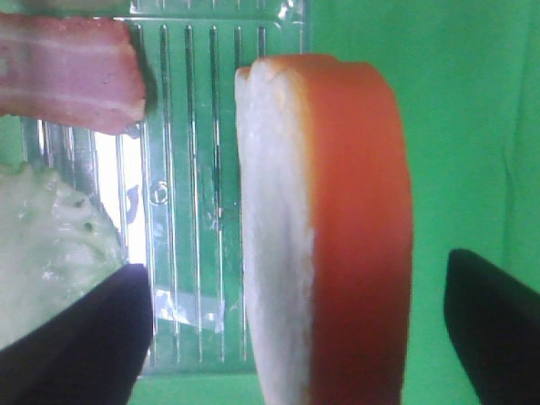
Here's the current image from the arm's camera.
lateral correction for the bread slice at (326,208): 0.5 centimetres right
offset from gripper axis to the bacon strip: 9.4 centimetres left, 4.2 centimetres up
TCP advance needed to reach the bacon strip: 10.2 centimetres
